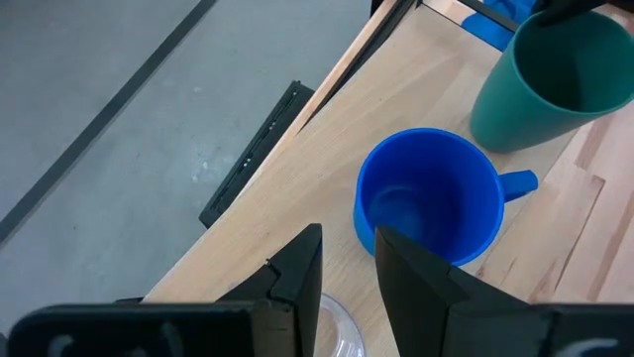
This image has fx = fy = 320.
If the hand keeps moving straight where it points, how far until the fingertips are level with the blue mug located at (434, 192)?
roughly 14.1 centimetres
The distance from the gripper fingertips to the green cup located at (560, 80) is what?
roughly 24.5 centimetres
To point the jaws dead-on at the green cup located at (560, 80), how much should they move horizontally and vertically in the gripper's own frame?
right by 17.7 centimetres, up by 4.5 centimetres
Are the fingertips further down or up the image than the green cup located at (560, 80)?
down
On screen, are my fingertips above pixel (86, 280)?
yes
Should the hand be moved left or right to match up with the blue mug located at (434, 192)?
right
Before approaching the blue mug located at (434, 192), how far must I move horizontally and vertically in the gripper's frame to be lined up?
right by 8.1 centimetres, down by 4.1 centimetres
